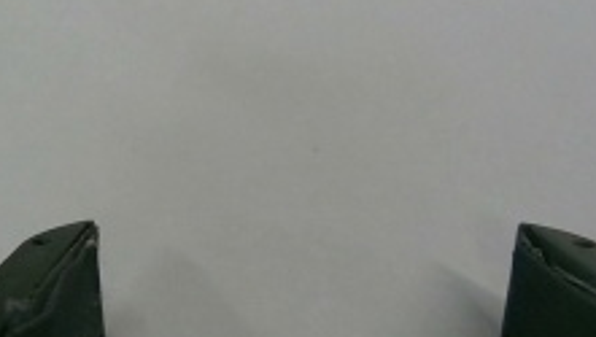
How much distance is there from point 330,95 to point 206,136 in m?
0.030

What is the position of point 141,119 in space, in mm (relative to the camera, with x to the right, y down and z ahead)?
(-34, -11, 128)

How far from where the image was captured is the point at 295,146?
127mm

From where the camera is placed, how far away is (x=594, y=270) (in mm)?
75

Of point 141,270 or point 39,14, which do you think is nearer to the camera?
point 141,270

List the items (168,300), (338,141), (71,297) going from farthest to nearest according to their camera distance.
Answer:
(338,141) > (168,300) > (71,297)

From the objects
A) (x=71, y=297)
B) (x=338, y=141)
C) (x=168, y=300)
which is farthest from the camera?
(x=338, y=141)

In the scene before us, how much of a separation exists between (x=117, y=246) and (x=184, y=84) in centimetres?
4.3

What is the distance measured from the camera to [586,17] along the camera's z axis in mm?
159

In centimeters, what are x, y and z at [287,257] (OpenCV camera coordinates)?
(-0.2, 1.7, 11.2)

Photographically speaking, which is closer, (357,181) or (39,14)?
(357,181)

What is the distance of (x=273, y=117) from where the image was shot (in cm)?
13.1

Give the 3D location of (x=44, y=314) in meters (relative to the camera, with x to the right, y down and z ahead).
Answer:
(-0.030, 0.017, 0.066)

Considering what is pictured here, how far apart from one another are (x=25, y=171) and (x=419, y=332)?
0.085m

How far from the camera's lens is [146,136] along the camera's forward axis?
0.413 ft

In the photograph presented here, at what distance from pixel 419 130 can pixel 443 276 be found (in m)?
0.035

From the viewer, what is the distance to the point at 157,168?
0.398 feet

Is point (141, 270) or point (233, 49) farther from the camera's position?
point (233, 49)

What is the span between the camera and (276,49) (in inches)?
5.64

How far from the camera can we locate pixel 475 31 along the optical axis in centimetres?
15.2

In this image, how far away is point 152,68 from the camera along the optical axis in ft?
0.450

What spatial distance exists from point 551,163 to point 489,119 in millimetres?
16

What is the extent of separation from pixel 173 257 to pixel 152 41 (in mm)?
58
